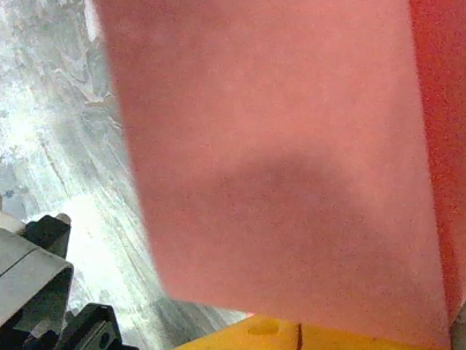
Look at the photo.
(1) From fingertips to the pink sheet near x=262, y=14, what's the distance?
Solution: 0.063 meters
